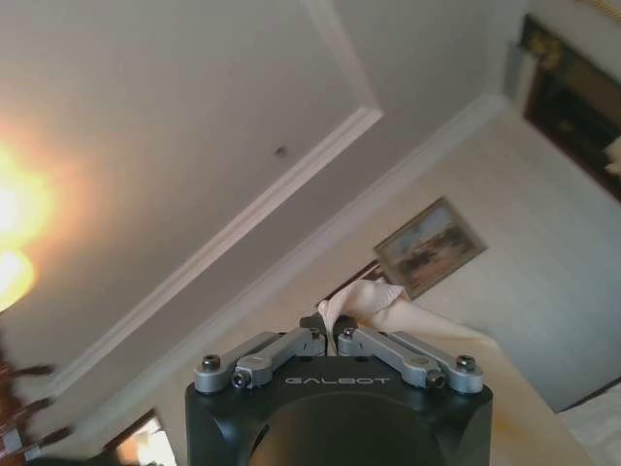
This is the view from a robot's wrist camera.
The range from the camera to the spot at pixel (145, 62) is 5 ft.
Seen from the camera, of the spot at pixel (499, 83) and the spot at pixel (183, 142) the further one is the spot at pixel (499, 83).
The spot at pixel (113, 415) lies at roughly 15 ft from the camera.
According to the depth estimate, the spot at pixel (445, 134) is 12 ft from the camera.
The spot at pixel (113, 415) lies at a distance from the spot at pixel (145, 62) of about 15 ft.
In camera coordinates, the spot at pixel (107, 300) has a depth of 10 ft.
